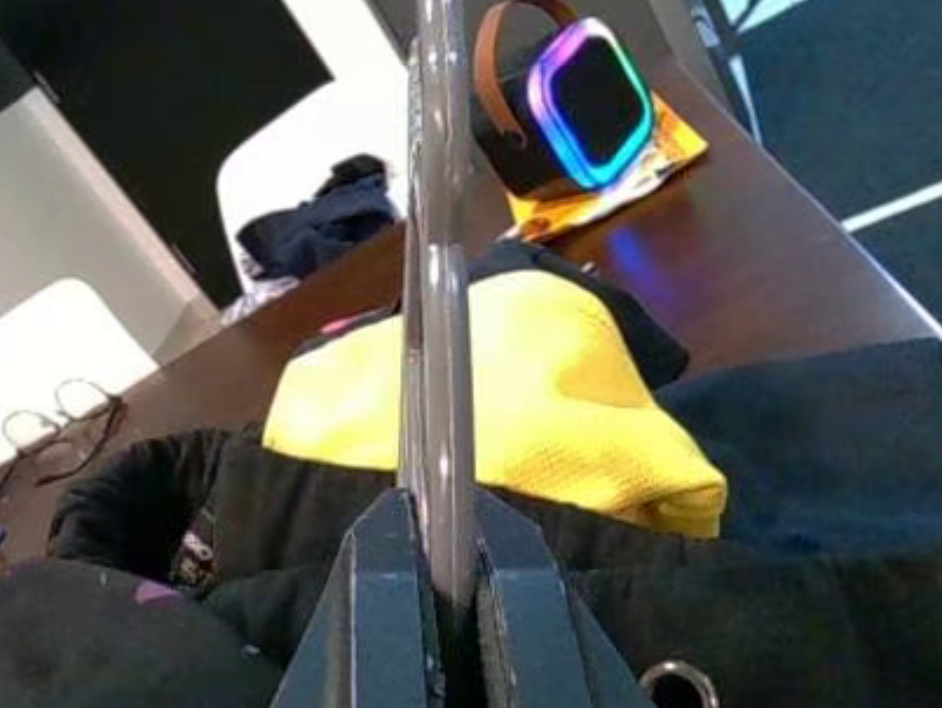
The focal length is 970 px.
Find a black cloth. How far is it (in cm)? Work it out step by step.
Pixel: (294, 240)
Endpoints: (256, 262), (385, 181)
Apparent span = sqrt((385 - 256)**2 + (262 - 181)**2) = 152 px
True span ~ 17.0 cm
Distance = focal length * true span / apparent span = 970 * 17.0 / 152 = 108.5 cm
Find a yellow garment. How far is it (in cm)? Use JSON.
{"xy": [570, 427], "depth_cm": 20.5}
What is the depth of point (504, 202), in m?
0.644
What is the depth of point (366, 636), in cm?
7.9
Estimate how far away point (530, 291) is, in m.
0.224
